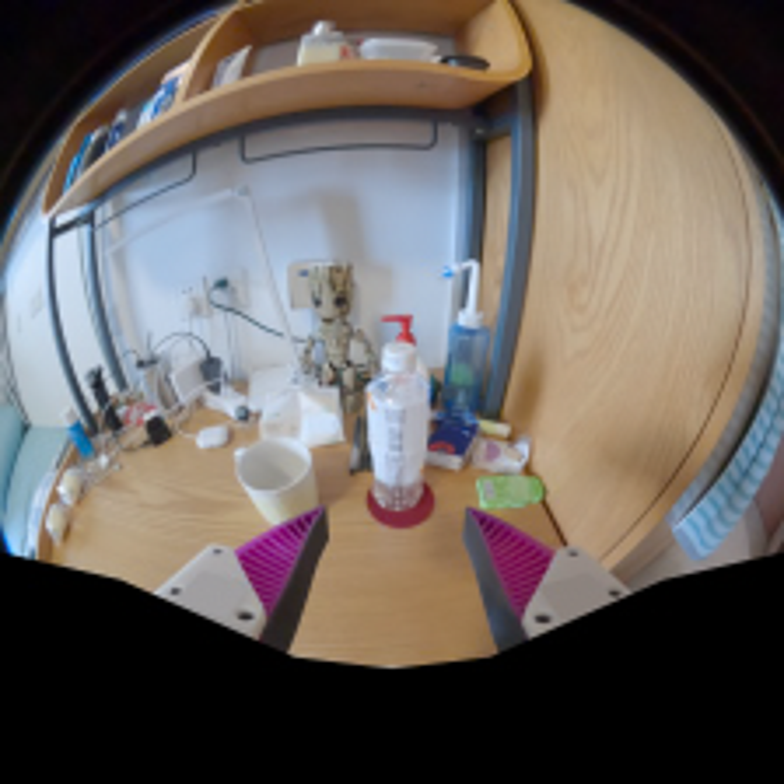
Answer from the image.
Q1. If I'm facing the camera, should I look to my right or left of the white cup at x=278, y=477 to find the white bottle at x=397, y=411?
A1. Left.

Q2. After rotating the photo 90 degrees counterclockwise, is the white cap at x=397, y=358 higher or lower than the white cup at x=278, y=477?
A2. Higher.

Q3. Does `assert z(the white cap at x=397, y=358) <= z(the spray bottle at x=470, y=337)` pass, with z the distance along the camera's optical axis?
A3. Yes.

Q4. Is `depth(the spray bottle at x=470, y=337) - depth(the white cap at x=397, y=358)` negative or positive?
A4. Positive.

